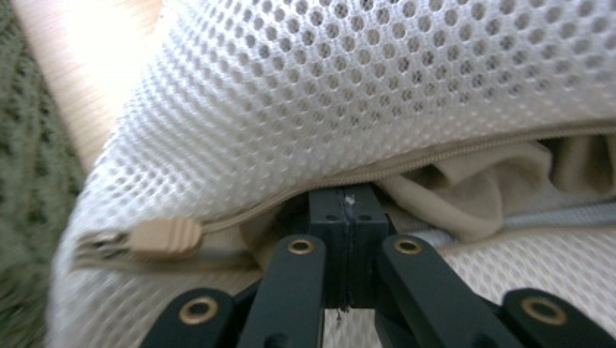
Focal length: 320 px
Estimate the camera's range to the surface at 423,54. Answer in cm. Number only.
8.3

Depth reading at the surface at 550,130 in cm? Number only.
8.7

What distance separates the surface at 271,202 from the surface at 550,130 in cm? Number only.
8.1

Let me know the depth of the surface at 306,189. Answer in cm. Number only.
9.5

Measure how far the surface at 523,179 and the surface at 423,54 are from each other. Answer in cm. Number only.
5.6

How far is the surface at 174,85 from me, looking through this camera in cm? Number only.
9.4

Depth of the surface at 523,179 from the viewer in cm? Number only.
10.4

